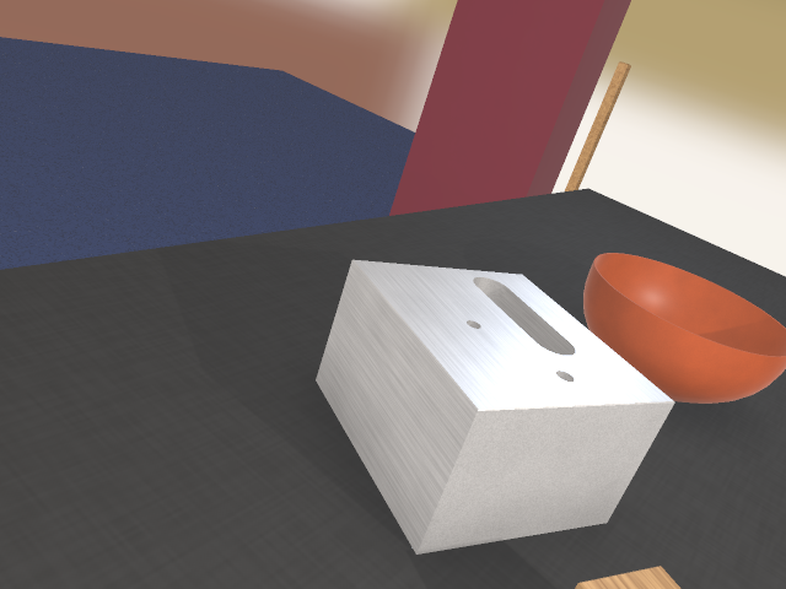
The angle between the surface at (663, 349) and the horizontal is 81°.
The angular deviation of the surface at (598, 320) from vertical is 20°.
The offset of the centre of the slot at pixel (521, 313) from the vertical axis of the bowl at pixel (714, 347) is 21.2 cm.
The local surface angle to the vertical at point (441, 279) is 90°.
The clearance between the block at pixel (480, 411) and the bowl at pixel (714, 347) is 9.4 cm.
